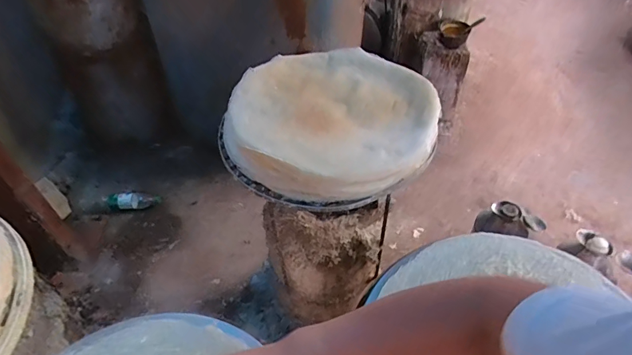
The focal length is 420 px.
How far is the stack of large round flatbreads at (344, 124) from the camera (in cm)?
78.0
